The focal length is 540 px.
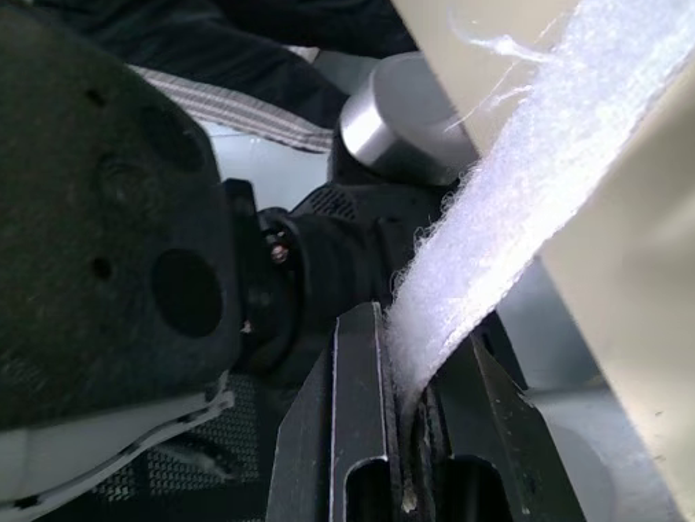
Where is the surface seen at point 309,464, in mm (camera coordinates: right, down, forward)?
(-5, 24, 64)

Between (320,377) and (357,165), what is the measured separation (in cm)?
30.3

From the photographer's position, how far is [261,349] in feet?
0.745

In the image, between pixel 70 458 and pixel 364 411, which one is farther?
pixel 70 458

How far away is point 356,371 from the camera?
0.240 feet

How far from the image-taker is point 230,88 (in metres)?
0.926

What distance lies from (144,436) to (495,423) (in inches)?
4.00

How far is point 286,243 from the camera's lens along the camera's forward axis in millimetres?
246

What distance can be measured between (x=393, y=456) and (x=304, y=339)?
0.590 ft

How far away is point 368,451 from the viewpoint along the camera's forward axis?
0.207 feet

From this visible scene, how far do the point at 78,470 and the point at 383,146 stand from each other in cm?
27.1

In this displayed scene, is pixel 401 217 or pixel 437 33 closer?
pixel 437 33

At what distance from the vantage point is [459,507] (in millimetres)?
64

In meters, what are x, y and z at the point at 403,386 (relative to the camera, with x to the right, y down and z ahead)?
(0.008, 0.017, 0.074)

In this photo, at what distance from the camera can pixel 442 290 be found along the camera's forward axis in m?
0.075

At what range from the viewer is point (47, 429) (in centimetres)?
11.5

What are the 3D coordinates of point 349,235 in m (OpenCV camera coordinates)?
(0.001, -0.012, 0.274)

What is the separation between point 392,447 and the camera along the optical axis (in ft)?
0.209

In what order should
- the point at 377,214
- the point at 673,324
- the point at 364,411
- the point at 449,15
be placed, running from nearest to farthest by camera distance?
the point at 364,411
the point at 673,324
the point at 449,15
the point at 377,214

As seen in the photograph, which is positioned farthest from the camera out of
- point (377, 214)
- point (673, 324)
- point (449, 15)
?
point (377, 214)

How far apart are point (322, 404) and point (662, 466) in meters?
0.086

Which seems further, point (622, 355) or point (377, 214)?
point (377, 214)

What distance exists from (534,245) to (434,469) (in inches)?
1.22
